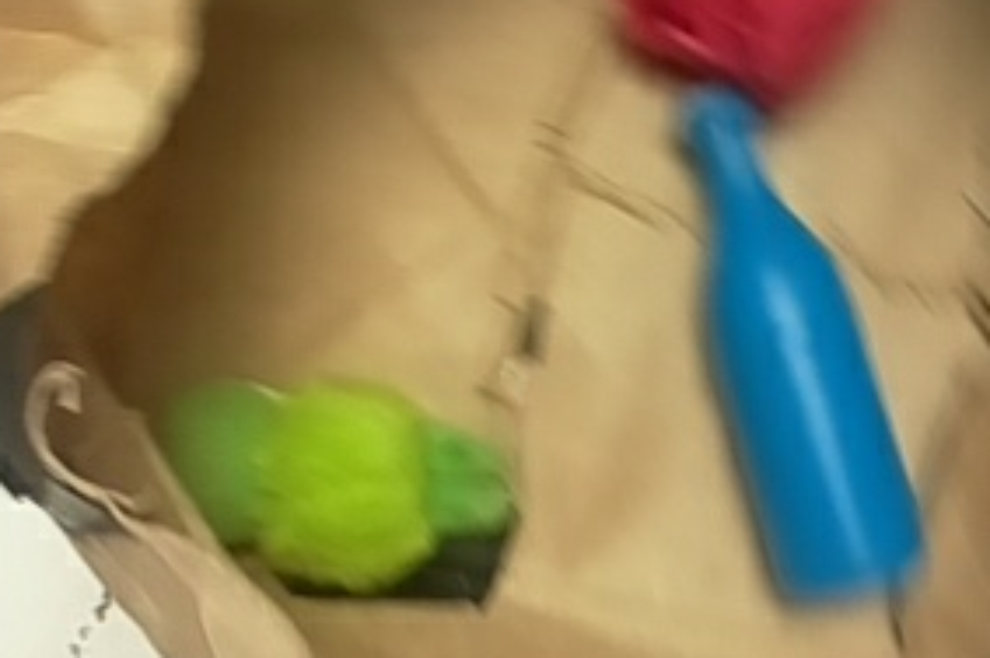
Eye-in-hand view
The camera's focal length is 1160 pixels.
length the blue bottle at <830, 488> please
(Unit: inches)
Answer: approx. 4.5 inches
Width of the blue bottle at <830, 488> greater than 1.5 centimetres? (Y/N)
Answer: Y
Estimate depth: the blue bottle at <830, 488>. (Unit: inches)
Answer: approx. 9.6 inches
